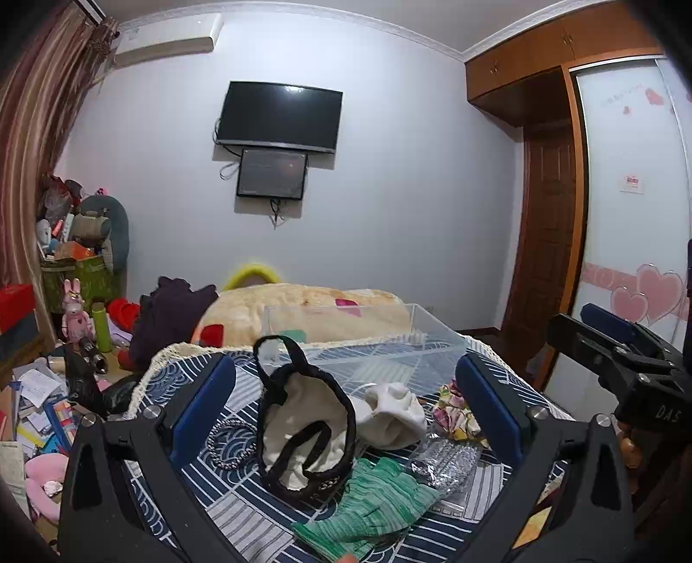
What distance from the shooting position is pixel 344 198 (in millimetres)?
1618

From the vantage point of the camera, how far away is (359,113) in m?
1.499

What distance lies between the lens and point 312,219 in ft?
5.233

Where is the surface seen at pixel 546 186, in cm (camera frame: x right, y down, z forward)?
(167.2, -78.4, 165.4)

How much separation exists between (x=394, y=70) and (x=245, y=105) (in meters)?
1.091

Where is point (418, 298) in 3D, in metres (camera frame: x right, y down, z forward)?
(0.543, 0.139, 1.950)

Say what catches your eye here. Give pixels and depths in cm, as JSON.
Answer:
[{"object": "black-trimmed cream pouch", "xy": [302, 433], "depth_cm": 19.8}, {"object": "green striped glove", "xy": [371, 507], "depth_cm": 13.7}]

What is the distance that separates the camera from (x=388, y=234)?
175.5 centimetres

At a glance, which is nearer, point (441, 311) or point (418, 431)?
point (418, 431)

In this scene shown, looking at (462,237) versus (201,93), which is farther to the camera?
(462,237)

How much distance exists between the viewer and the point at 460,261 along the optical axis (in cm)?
197.9

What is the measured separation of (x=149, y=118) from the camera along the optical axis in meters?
1.110

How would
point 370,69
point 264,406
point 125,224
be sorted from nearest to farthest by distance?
1. point 264,406
2. point 125,224
3. point 370,69

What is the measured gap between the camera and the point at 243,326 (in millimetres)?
681

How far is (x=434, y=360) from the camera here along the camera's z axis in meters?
0.296

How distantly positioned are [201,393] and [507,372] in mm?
413

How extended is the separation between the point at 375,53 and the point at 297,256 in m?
1.588

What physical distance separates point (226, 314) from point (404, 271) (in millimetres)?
1382
